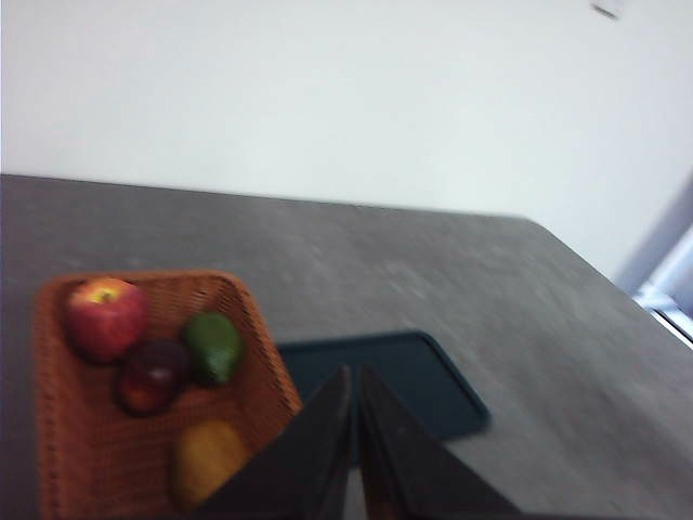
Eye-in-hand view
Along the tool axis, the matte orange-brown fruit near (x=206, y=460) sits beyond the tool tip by 19 cm.
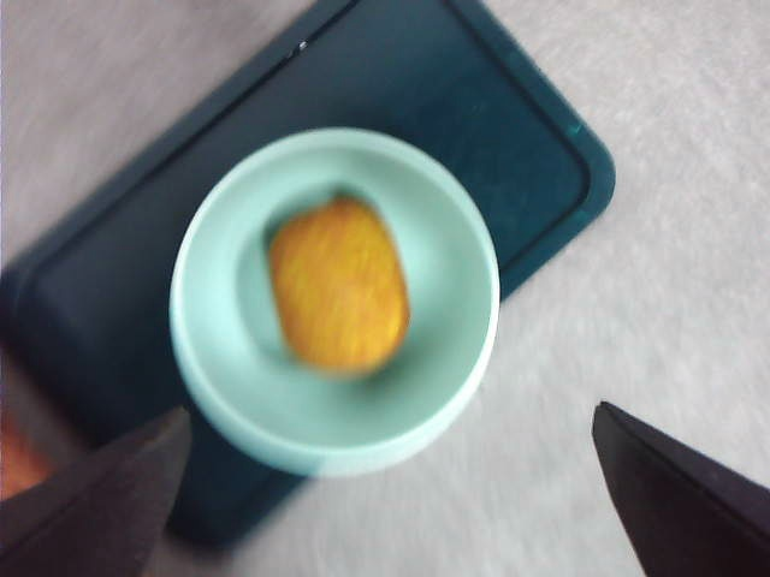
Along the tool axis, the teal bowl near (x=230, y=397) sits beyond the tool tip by 8 cm.
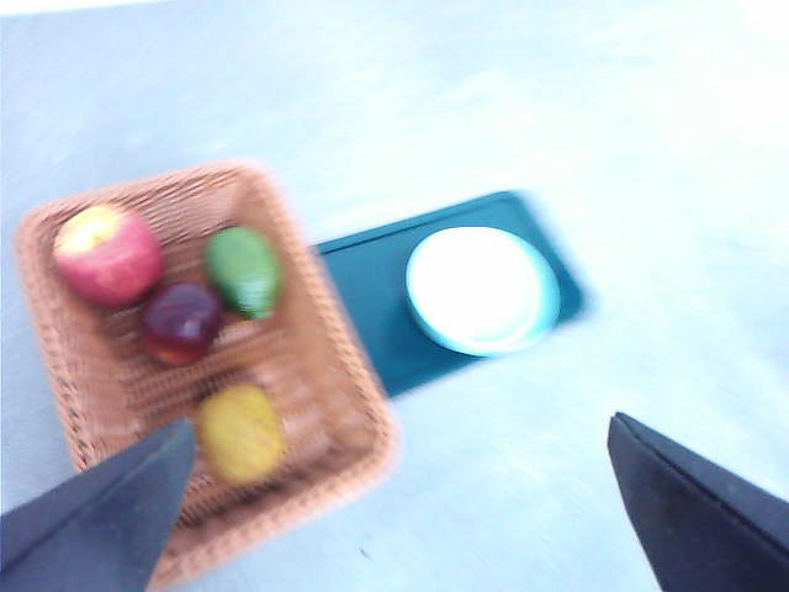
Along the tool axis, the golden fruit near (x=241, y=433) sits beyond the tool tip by 22 cm.
